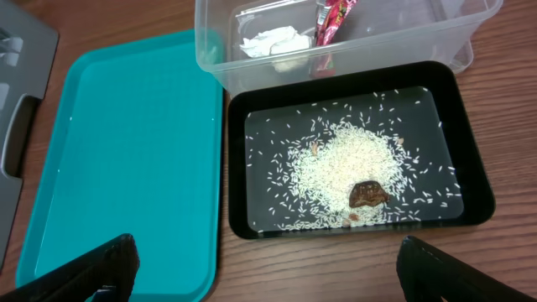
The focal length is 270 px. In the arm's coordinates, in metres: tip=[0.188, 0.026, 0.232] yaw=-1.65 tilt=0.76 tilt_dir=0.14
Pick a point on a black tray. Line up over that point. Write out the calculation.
Black tray: pixel (420, 82)
Going straight down, the gripper lands at: (309, 241)
Gap right in the picture ≈ 0.146 m
Gap up in the picture ≈ 0.189 m
Picture right, in the arm's axes = (cos(yaw), sin(yaw)) = (cos(-1.65), sin(-1.65)) = (-0.079, -0.997)
Picture up, in the arm's axes = (-sin(yaw), cos(yaw)) = (0.997, -0.079)
Move = gap right × picture right + gap up × picture up = 0.146 × (-0.079, -0.997) + 0.189 × (0.997, -0.079) = (0.177, -0.160) m
Target = tip + move = (0.188, 0.026) + (0.177, -0.160) = (0.365, -0.134) m
Length of the move = √(0.177² + (-0.160)²) = 0.239 m
Lined up to begin with (within 0.02 m)? 0.239 ≥ 0.02, so no
